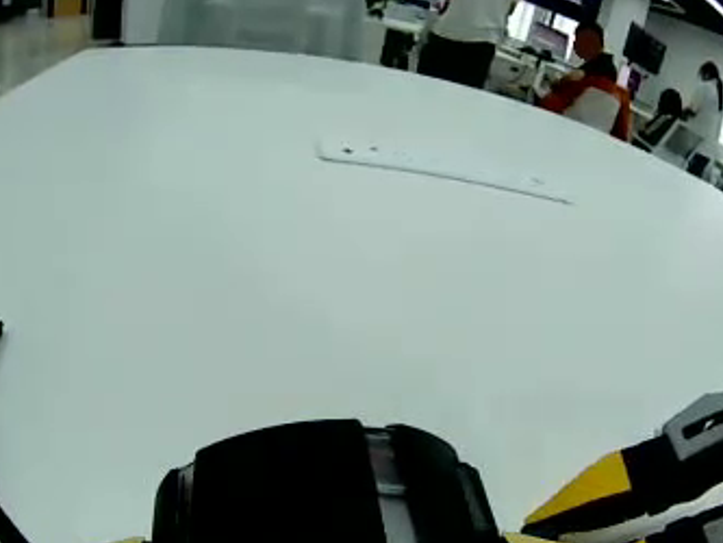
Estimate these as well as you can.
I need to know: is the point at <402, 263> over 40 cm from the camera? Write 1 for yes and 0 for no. 0
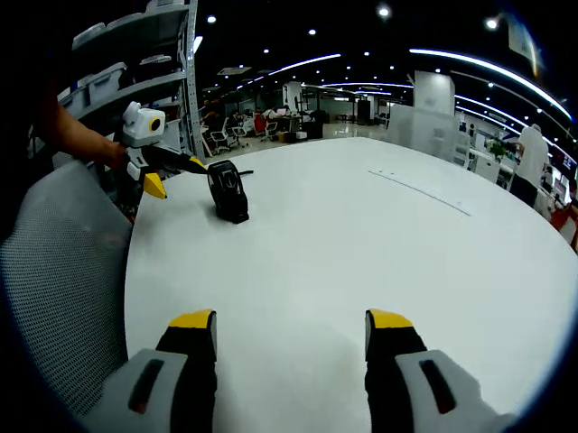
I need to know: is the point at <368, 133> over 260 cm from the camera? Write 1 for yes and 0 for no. 1
